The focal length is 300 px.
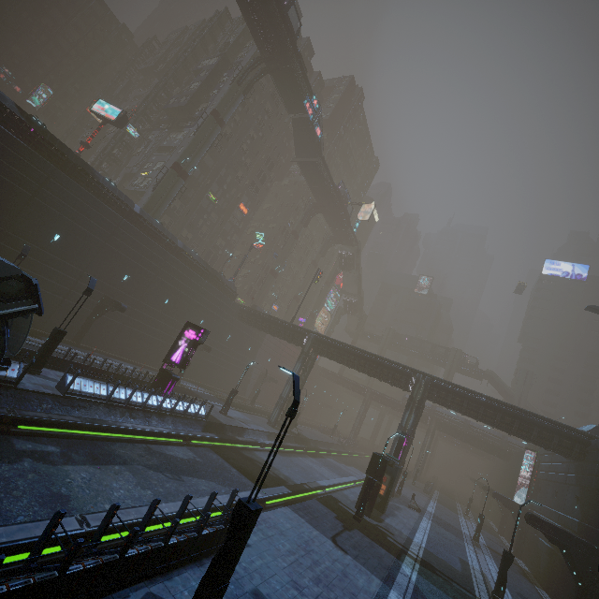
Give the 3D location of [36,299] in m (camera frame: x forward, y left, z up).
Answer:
(10.31, 9.04, 0.02)

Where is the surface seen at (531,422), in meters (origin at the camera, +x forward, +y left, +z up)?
(25.34, -19.60, -10.41)

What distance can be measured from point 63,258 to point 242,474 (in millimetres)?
23122

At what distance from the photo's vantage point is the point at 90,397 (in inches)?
623

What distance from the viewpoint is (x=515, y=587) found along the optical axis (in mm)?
20734

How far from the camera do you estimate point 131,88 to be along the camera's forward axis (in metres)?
64.0

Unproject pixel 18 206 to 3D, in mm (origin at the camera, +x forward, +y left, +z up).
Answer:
(22406, 21041, 6967)

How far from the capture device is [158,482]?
13.5 metres

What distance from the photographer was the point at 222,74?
48.0 metres

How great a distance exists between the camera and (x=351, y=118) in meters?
73.5

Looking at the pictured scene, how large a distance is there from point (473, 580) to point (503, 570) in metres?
2.23

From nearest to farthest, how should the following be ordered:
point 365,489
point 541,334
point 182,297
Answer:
1. point 365,489
2. point 182,297
3. point 541,334

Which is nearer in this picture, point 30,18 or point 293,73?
point 293,73

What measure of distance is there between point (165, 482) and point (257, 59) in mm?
47741

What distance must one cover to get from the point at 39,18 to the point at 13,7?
4.73 m

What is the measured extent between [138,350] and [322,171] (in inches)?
1516

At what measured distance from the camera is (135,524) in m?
9.21

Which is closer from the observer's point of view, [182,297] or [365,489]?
[365,489]

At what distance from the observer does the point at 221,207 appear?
50906 mm

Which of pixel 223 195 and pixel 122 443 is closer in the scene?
pixel 122 443

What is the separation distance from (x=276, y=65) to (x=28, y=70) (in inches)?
2339

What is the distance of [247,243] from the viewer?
206 feet

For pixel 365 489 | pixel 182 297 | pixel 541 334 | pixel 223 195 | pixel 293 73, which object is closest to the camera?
pixel 365 489
